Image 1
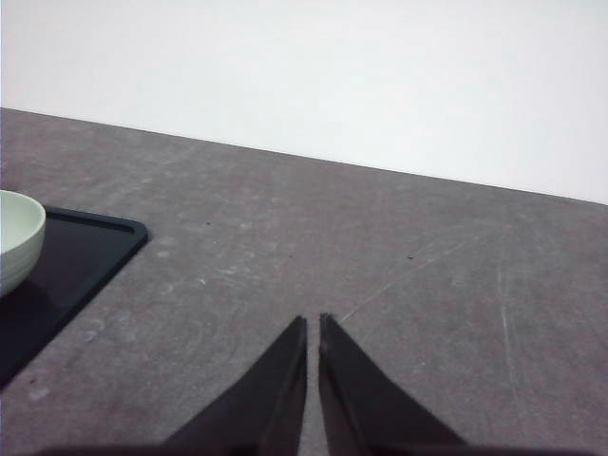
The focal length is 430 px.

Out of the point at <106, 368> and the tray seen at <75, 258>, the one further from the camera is the tray seen at <75, 258>.
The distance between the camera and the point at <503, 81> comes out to 26 inches.
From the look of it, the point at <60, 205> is 19 inches from the camera.
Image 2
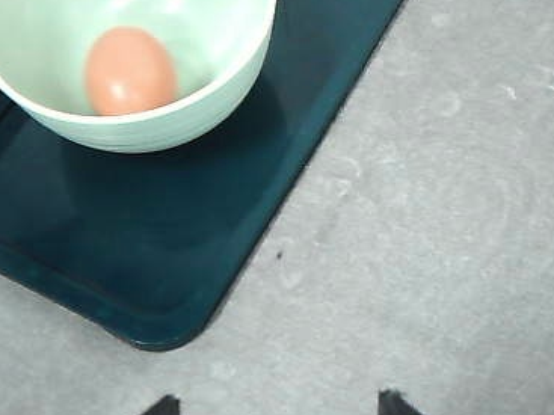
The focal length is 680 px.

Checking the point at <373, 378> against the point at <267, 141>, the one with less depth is the point at <373, 378>.
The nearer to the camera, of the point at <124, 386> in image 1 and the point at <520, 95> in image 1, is the point at <124, 386> in image 1.
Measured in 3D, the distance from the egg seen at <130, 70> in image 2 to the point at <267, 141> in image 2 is 3 inches.
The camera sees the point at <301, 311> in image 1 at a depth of 14 inches.
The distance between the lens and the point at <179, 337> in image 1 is 13 inches.
